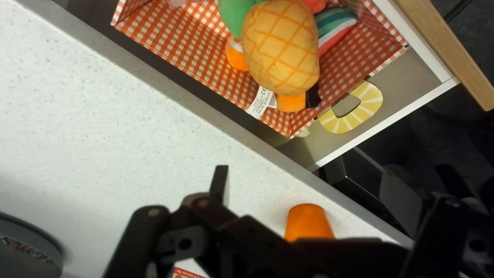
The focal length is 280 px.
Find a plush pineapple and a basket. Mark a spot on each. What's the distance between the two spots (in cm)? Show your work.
Plush pineapple: pixel (280, 38), depth ≈ 25.8 cm
Basket: pixel (182, 33), depth ≈ 33.2 cm
Difference in the image plane ≈ 11.1 cm
Depth difference = 33.2 - 25.8 = 7.4 cm
Distance = √(difference in the image plane² + depth difference²) = √(11.1² + 7.4²) = 13.3 cm
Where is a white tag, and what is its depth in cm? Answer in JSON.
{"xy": [264, 97], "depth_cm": 34.4}
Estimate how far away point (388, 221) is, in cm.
45.9
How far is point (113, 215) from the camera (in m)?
0.431
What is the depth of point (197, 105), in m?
0.297
